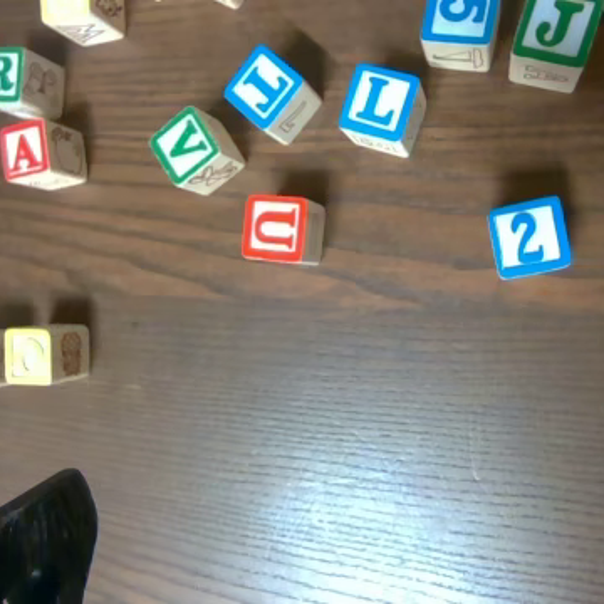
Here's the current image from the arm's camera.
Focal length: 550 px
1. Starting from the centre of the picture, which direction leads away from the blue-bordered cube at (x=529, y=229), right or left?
left
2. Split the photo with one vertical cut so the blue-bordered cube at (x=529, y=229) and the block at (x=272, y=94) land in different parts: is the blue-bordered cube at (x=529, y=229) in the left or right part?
right
